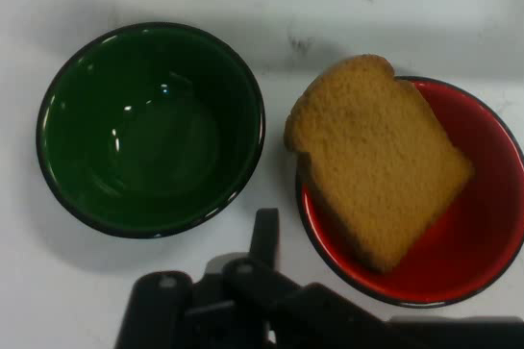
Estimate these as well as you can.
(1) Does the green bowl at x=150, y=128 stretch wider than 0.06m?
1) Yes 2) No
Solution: 1
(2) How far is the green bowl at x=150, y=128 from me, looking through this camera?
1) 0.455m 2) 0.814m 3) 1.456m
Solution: 1
